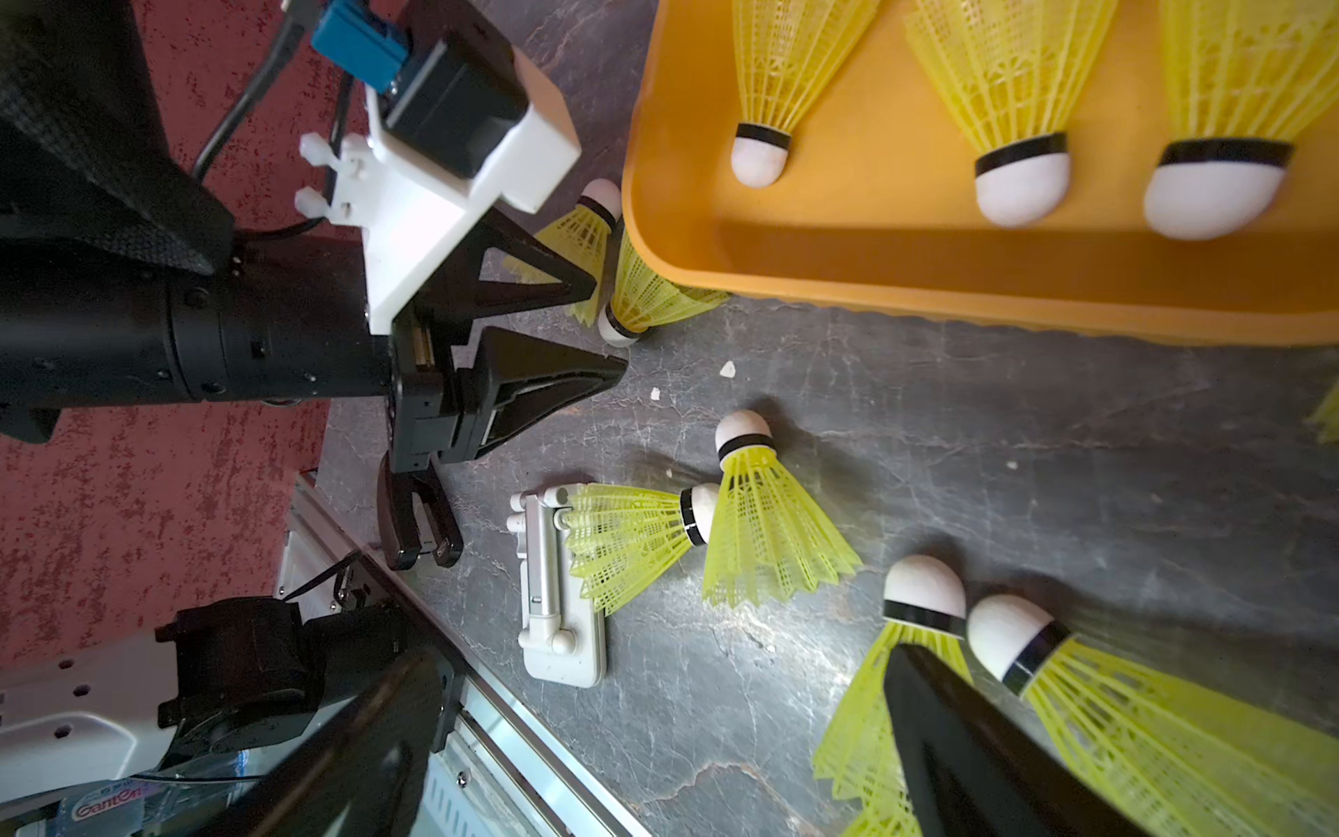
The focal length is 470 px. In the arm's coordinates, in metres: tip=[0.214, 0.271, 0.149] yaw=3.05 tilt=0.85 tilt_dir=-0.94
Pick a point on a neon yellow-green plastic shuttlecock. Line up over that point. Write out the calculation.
Neon yellow-green plastic shuttlecock: pixel (778, 550)
Where the gripper would land: (855, 574)
Gap right in the image ≈ -0.016 m
Gap up in the image ≈ 0.013 m
Image right, in the arm's axes = (cos(yaw), sin(yaw)) = (cos(3.05), sin(3.05)) = (-0.996, 0.091)
Image up, in the arm's axes = (-sin(yaw), cos(yaw)) = (-0.091, -0.996)
Move = gap right × image right + gap up × image up = -0.016 × (-0.996, 0.091) + 0.013 × (-0.091, -0.996) = (0.015, -0.014) m
New position = tip + move = (0.214, 0.271) + (0.015, -0.014) = (0.229, 0.257) m
Distance to move = √(0.015² + (-0.014)²) = 0.021 m
Already lined up (within 0.02 m)? 0.021 ≥ 0.02, so no
